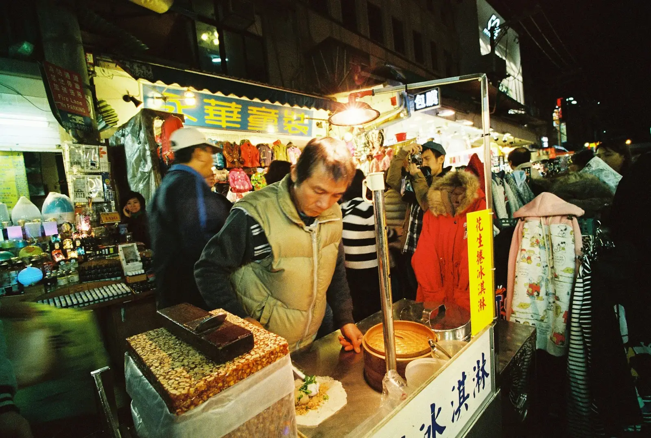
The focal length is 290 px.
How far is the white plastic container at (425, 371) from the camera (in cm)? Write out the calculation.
Edge pixels: (410, 390), (444, 361)
True size ≈ 18.6 cm
Apparent size = sqrt((444 - 410)^2 + (390 - 361)^2) = 45 px
Distance from the camera = focal length * true size / apparent size = 290 * 18.6 / 45 = 119.9 cm
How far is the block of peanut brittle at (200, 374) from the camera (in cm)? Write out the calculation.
Edge pixels: (167, 408), (285, 340)
True size ≈ 29.7 cm
Apparent size = sqrt((285 - 167)^2 + (408 - 340)^2) = 136 px
Distance from the camera = focal length * true size / apparent size = 290 * 29.7 / 136 = 63.3 cm
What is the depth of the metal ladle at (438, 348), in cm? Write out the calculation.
Edge pixels: (428, 339), (449, 358)
True size ≈ 13.0 cm
Apparent size = sqrt((449 - 428)^2 + (358 - 339)^2) = 28 px
Distance from the camera = focal length * true size / apparent size = 290 * 13.0 / 28 = 134.6 cm
